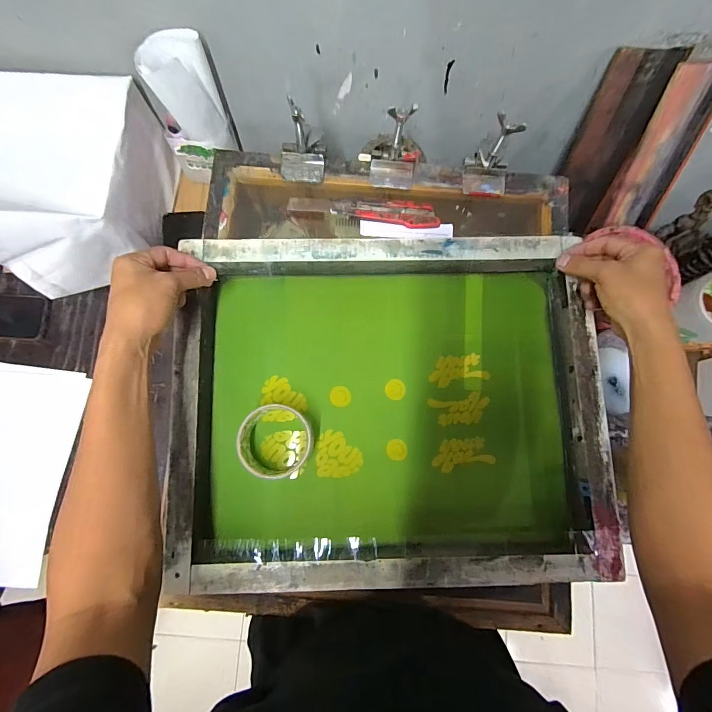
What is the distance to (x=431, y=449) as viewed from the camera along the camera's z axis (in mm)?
465

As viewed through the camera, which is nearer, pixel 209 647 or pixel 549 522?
pixel 549 522

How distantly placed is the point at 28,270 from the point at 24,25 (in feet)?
1.865

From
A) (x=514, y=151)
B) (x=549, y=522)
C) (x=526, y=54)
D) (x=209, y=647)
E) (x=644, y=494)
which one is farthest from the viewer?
(x=209, y=647)

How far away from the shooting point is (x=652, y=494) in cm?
33.7

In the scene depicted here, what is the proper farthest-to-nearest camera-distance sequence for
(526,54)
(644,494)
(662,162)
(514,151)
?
1. (514,151)
2. (662,162)
3. (526,54)
4. (644,494)

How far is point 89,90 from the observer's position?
662mm

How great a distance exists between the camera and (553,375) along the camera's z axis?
18.90 inches

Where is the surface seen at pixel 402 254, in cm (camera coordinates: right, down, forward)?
(5.8, -12.6, 47.1)

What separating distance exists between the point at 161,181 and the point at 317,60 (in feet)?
1.059

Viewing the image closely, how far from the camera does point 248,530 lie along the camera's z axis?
0.430 m

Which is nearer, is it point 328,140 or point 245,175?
point 245,175

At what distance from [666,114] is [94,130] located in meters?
0.893

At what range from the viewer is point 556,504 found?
45.0 cm

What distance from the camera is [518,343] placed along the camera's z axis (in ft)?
1.618

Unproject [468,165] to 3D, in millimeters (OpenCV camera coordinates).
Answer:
(157, -265, 535)

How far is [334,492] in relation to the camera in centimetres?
44.9

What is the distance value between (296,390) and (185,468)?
0.514 ft

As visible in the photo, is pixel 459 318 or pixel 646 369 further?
pixel 459 318

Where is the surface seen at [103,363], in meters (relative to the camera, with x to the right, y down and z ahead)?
(-0.227, 0.008, 0.330)

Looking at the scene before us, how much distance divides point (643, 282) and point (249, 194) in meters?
0.529

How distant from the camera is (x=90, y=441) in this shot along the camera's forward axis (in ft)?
1.023

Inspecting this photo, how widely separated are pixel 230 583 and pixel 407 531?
0.205m
